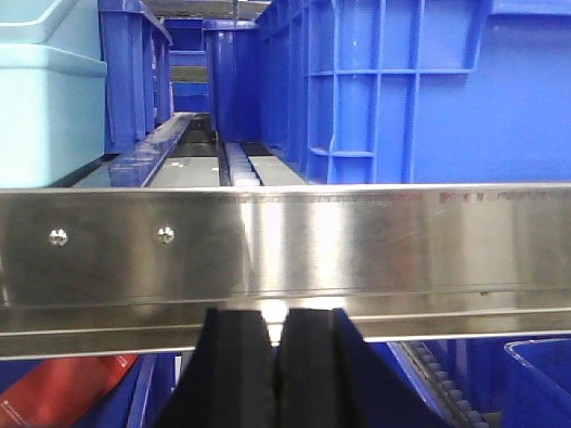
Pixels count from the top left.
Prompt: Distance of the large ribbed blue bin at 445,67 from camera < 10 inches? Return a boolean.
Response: false

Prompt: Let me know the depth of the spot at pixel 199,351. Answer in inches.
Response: 3.9 inches

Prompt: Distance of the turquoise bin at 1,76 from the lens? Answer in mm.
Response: 364 millimetres

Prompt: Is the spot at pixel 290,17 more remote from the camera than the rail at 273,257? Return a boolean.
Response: true

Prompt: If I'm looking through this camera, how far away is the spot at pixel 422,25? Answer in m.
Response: 0.350 metres

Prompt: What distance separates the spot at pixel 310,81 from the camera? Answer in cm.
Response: 40.5 centimetres

